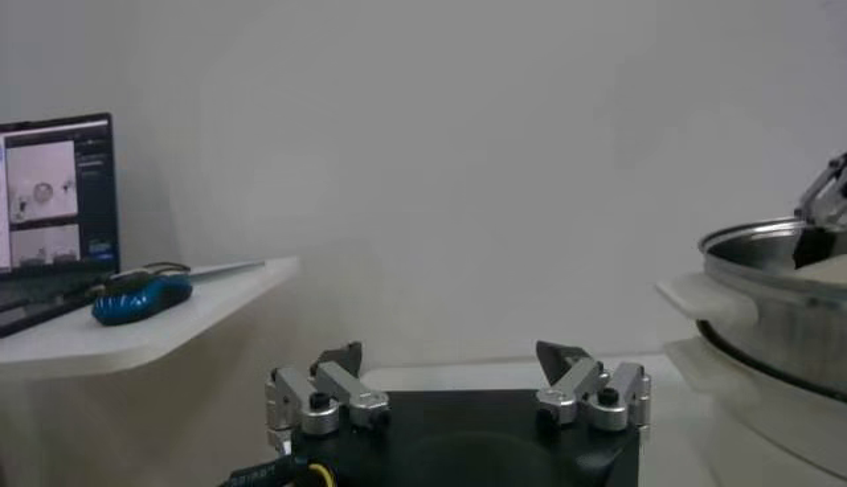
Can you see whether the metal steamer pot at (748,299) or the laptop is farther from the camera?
The laptop
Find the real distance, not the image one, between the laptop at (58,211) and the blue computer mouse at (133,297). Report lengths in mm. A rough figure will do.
Around 388 mm
